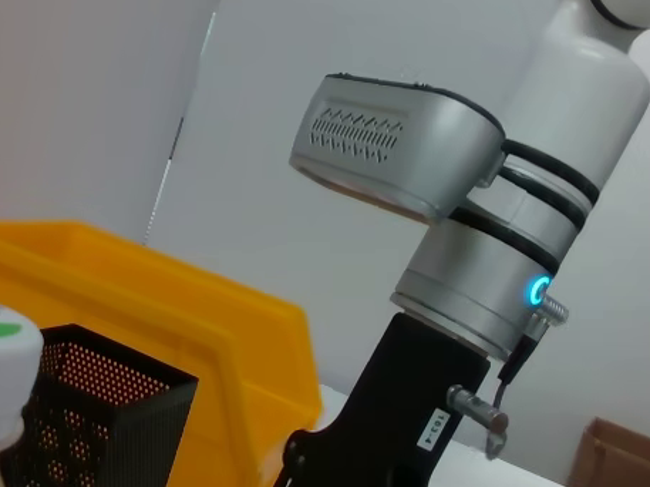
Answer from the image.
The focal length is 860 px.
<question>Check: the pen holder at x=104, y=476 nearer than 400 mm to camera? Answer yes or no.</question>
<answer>Yes</answer>
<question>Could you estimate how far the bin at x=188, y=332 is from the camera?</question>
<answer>~439 mm</answer>
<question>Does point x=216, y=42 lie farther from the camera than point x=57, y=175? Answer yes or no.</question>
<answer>Yes</answer>
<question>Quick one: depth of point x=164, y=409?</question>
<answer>~357 mm</answer>
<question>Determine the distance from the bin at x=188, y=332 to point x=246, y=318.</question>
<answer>~123 mm</answer>
